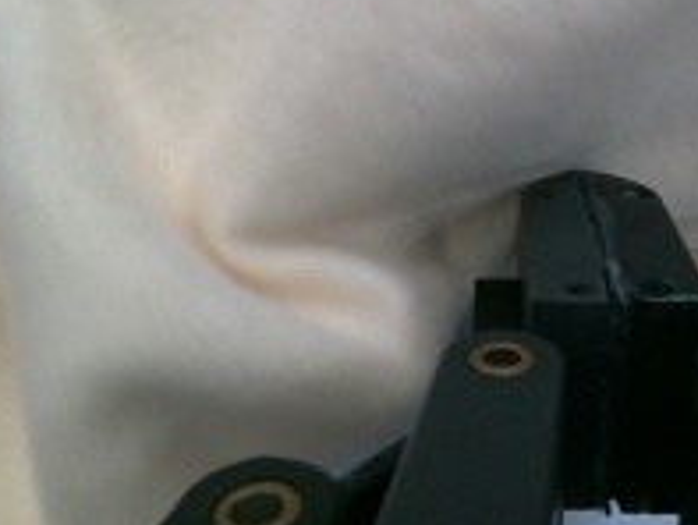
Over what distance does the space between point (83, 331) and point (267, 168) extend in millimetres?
28

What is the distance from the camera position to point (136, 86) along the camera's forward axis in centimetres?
10.7

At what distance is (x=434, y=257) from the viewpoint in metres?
0.107

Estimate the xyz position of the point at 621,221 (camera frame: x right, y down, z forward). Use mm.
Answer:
(35, -5, 93)

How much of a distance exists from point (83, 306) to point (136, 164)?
19mm

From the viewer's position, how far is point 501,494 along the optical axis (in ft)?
0.184

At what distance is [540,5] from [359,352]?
50 mm

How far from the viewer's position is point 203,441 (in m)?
0.100

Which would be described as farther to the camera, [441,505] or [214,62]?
[214,62]

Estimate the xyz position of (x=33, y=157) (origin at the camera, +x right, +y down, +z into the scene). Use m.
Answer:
(-0.038, -0.013, 0.104)

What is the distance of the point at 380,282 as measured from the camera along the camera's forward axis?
0.327ft

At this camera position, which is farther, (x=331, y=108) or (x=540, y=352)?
(x=331, y=108)

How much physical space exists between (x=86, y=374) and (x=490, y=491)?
0.186ft

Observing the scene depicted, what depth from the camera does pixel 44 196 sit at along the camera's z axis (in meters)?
0.102

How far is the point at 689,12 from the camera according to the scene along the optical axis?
0.290ft

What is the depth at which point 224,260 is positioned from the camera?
10.1 cm

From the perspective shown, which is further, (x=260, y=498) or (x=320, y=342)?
(x=320, y=342)

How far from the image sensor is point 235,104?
0.102 meters

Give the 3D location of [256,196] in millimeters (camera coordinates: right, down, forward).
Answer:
(-11, -8, 100)

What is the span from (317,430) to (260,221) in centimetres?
2.7
